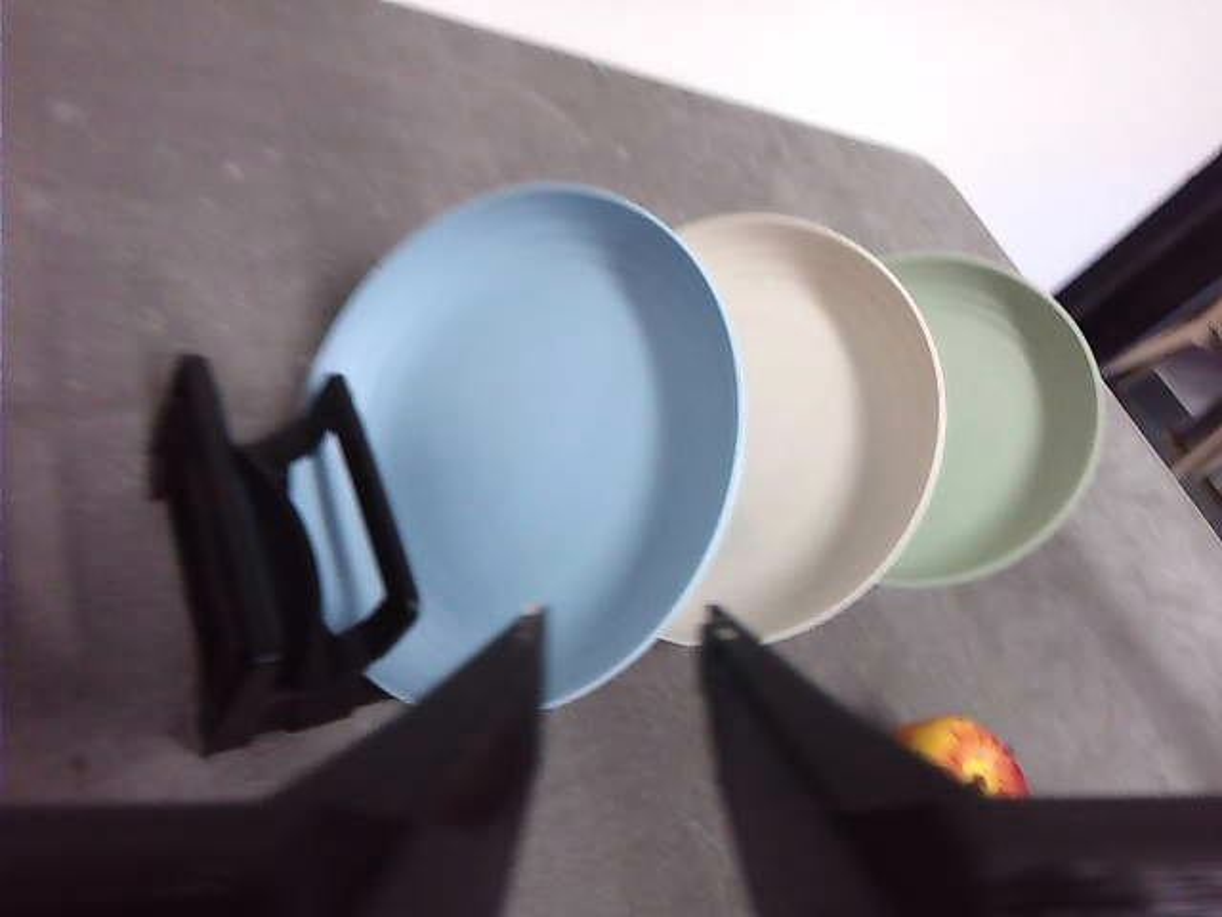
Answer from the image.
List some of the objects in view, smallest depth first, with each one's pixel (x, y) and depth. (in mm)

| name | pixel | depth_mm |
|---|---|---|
| blue plate | [545, 381] | 347 |
| beige plate | [842, 375] | 396 |
| green bowl | [1022, 381] | 501 |

